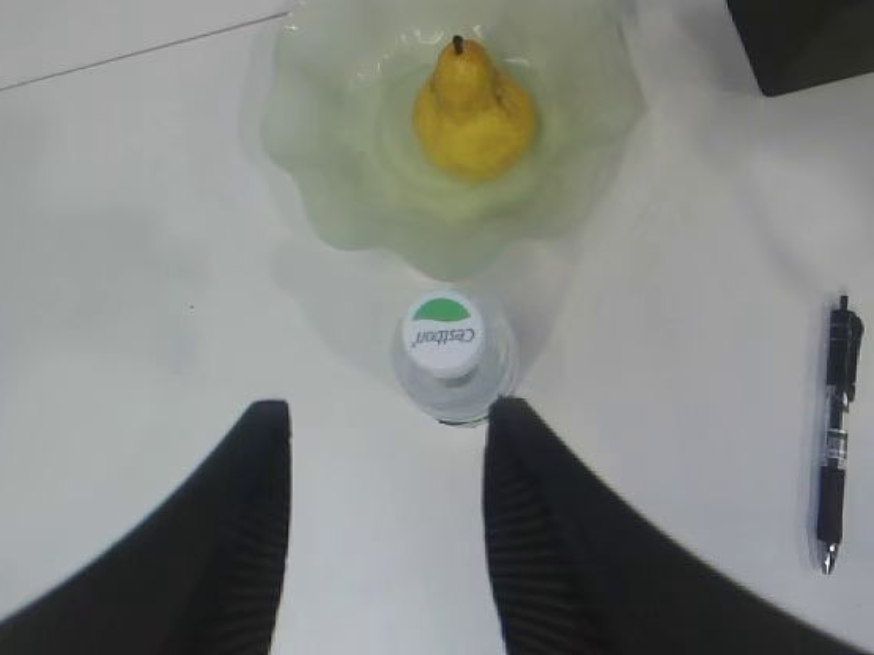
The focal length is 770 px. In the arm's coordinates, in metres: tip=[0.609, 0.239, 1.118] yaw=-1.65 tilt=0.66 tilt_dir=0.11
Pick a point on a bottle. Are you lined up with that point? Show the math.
Bottle: at (455, 347)
Where the gripper would land if lowered straight down: (459, 467)
Error right in the picture ≈ 0.006 m
Error up in the picture ≈ 0.043 m
Picture right, in the arm's axes = (cos(yaw), sin(yaw)) = (cos(-1.65), sin(-1.65)) = (-0.079, -0.997)
Picture up, in the arm's axes = (-sin(yaw), cos(yaw)) = (0.997, -0.079)
Move = error right · picture right + error up · picture up = 0.006 · (-0.079, -0.997) + 0.043 · (0.997, -0.079) = (0.042, -0.009) m
New position = tip + move = (0.609, 0.239) + (0.042, -0.009) = (0.651, 0.230) m
Length of the move = √(0.042² + (-0.009)²) = 0.043 m
Lined up (within 0.02 m)? 0.043 ≥ 0.02, so no
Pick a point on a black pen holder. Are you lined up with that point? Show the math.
Black pen holder: at (805, 40)
Where the gripper would land if lowered straight down: (459, 467)
Error right in the picture ≈ 0.188 m
Error up in the picture ≈ 0.221 m
Picture right, in the arm's axes = (cos(yaw), sin(yaw)) = (cos(-1.65), sin(-1.65)) = (-0.079, -0.997)
Picture up, in the arm's axes = (-sin(yaw), cos(yaw)) = (0.997, -0.079)
Move = error right · picture right + error up · picture up = 0.188 · (-0.079, -0.997) + 0.221 · (0.997, -0.079) = (0.205, -0.205) m
New position = tip + move = (0.609, 0.239) + (0.205, -0.205) = (0.814, 0.034) m
Length of the move = √(0.205² + (-0.205)²) = 0.290 m
Lined up (within 0.02 m)? 0.290 ≥ 0.02, so no
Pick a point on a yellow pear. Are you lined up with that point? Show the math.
Yellow pear: at (476, 118)
Where the gripper would land if lowered straight down: (459, 467)
Error right in the picture ≈ 0.015 m
Error up in the picture ≈ 0.187 m
Picture right, in the arm's axes = (cos(yaw), sin(yaw)) = (cos(-1.65), sin(-1.65)) = (-0.079, -0.997)
Picture up, in the arm's axes = (-sin(yaw), cos(yaw)) = (0.997, -0.079)
Move = error right · picture right + error up · picture up = 0.015 · (-0.079, -0.997) + 0.187 · (0.997, -0.079) = (0.185, -0.030) m
New position = tip + move = (0.609, 0.239) + (0.185, -0.030) = (0.794, 0.209) m
Length of the move = √(0.185² + (-0.030)²) = 0.187 m
Lined up (within 0.02 m)? 0.187 ≥ 0.02, so no
